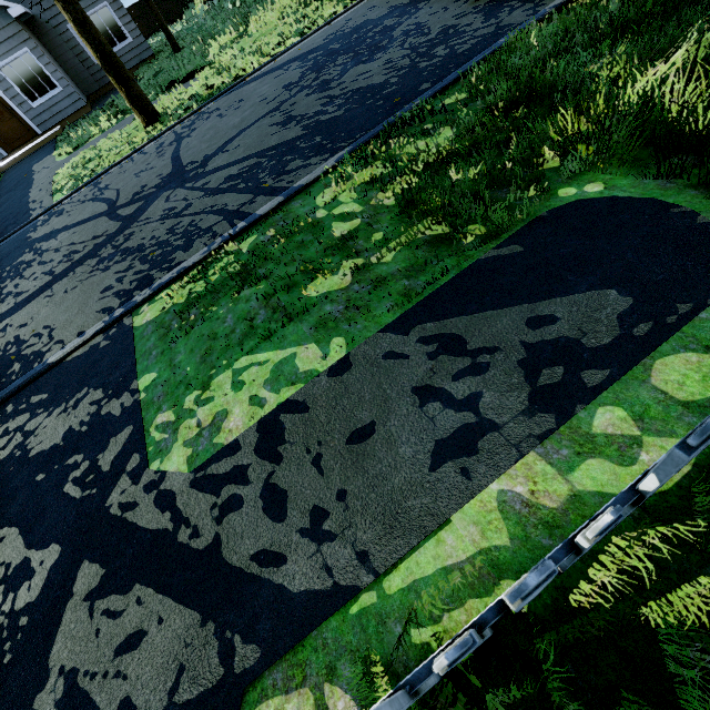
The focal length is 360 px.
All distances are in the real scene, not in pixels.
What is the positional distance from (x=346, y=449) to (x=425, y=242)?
1.88 meters

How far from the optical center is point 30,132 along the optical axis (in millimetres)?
14398

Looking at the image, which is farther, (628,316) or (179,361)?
(179,361)

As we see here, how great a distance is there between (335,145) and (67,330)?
4.36 meters

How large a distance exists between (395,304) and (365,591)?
1.82 m

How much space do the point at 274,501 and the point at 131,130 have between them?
41.1ft

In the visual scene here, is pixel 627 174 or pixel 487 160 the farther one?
pixel 487 160

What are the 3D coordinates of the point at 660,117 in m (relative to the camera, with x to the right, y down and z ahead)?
(2.36, -1.84, 2.75)

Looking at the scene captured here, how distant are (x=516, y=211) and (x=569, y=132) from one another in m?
1.11

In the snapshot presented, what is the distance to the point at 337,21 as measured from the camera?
30.3 feet

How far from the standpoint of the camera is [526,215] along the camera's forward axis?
2.76 meters

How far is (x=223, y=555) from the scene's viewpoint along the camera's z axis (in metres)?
2.01

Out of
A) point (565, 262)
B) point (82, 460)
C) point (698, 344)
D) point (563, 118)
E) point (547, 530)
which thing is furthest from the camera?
point (563, 118)

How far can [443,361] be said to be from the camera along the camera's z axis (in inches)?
88.3

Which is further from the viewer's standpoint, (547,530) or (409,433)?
(409,433)

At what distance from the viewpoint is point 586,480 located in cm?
162

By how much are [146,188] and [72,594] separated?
6.99 m

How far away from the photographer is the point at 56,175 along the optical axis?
34.0 ft

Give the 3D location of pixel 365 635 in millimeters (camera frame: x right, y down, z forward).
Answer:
(47, 1241, 1573)

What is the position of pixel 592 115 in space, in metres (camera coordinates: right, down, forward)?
(1.97, -1.98, 2.94)

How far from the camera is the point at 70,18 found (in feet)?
26.2

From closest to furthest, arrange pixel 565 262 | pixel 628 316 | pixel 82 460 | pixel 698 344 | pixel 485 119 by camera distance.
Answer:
pixel 698 344, pixel 628 316, pixel 565 262, pixel 82 460, pixel 485 119

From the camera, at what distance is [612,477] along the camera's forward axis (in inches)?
62.6
